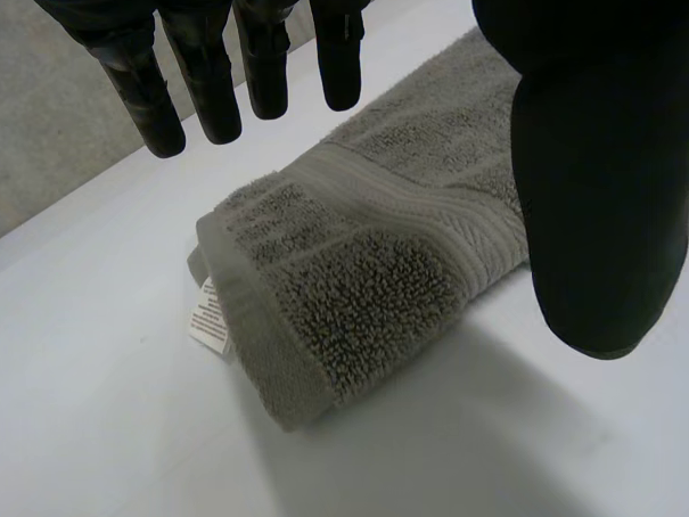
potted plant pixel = Not visible.
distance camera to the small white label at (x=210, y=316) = 22.9cm.
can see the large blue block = No.
